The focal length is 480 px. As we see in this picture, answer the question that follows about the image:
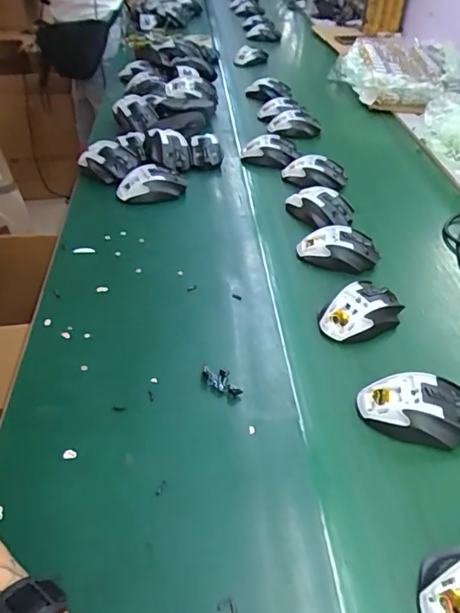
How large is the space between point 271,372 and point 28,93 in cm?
188.8

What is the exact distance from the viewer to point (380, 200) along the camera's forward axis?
1367mm

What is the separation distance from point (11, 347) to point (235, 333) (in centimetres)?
68.0

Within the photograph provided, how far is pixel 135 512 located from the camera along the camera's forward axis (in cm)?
41.9

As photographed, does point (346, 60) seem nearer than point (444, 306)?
No

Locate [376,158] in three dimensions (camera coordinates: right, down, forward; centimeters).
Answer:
(39.4, -40.0, 130.1)

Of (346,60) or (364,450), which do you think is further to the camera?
(346,60)

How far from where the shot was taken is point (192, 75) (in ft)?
3.683

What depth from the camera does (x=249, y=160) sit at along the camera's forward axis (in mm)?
933

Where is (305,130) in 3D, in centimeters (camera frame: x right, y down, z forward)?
(15.9, -37.2, 101.9)

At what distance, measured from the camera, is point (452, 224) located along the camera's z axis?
0.801 meters

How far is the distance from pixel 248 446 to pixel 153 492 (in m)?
0.099

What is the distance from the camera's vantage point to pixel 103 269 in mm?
664

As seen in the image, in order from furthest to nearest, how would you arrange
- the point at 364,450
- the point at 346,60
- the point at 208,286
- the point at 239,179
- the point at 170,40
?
the point at 170,40, the point at 346,60, the point at 239,179, the point at 208,286, the point at 364,450

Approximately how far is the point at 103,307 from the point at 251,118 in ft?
2.505

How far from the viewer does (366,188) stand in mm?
1368

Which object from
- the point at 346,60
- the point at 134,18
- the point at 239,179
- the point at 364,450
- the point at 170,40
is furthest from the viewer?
the point at 134,18

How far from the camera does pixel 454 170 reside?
93.0 centimetres

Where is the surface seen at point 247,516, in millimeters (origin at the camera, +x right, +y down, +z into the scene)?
(15, 184, 423)

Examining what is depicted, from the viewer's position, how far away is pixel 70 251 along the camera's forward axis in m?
0.694

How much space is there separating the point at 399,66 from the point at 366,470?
108.0cm

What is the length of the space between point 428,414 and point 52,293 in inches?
18.49

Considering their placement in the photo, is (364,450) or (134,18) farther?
(134,18)
